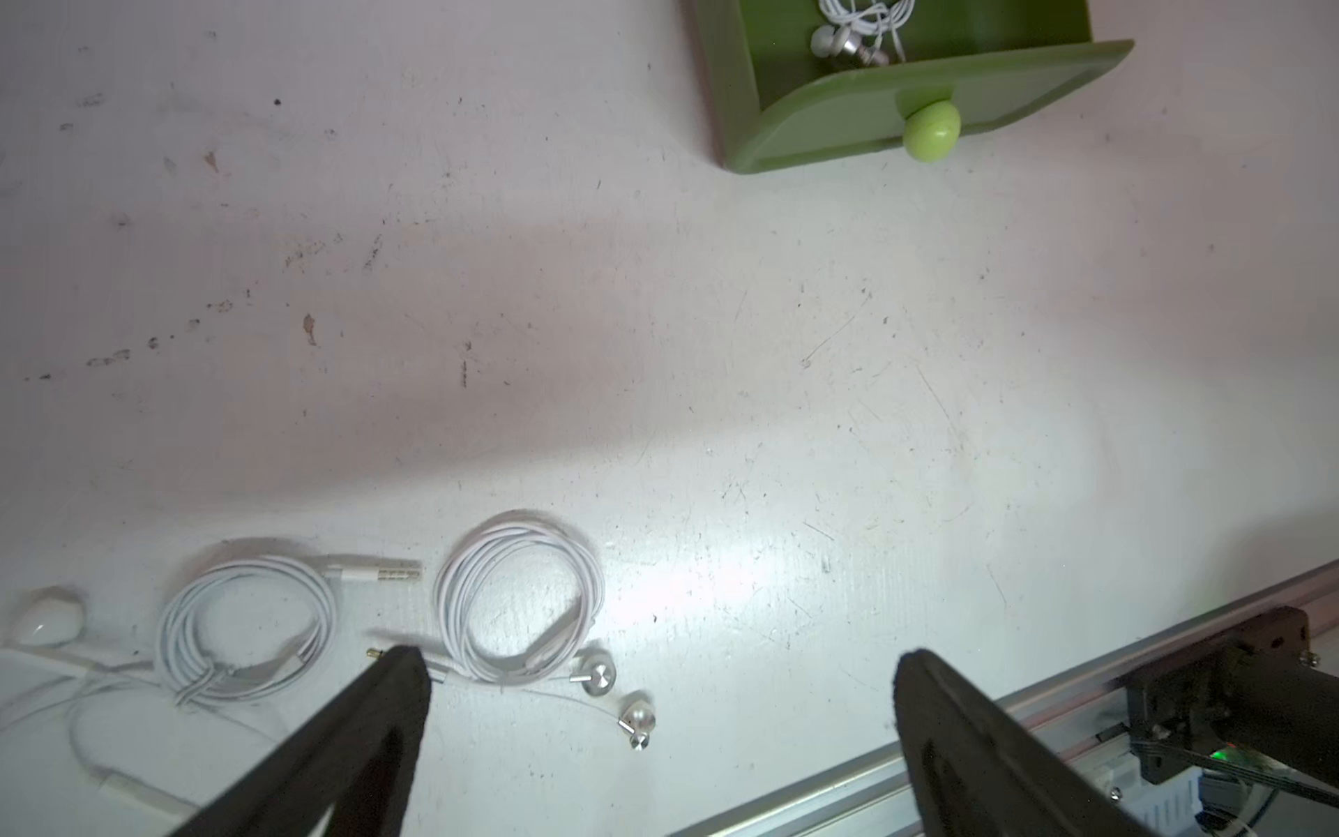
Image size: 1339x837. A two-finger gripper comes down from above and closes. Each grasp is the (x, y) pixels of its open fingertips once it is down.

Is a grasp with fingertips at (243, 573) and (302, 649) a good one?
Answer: No

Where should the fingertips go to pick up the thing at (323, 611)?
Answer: [[235, 520], [336, 686]]

